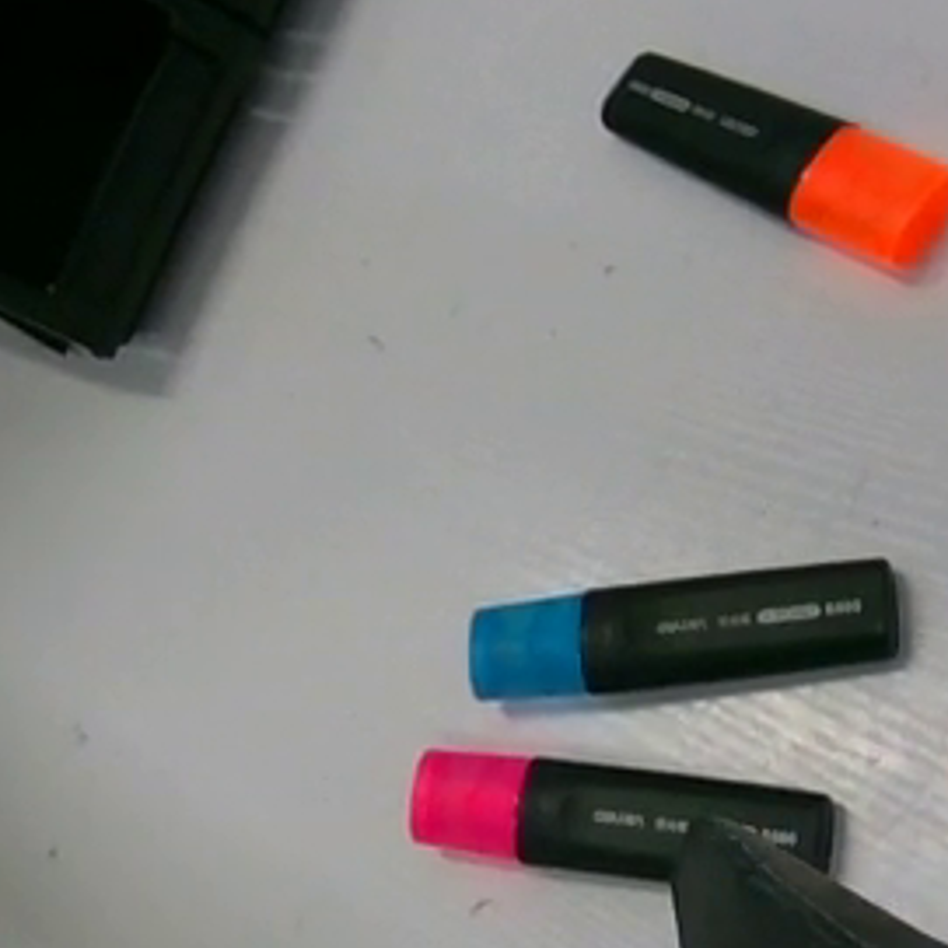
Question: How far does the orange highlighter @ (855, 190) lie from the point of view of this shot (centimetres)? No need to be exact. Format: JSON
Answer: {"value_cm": 33}

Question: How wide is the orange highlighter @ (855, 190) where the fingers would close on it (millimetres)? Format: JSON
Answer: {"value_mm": 25}

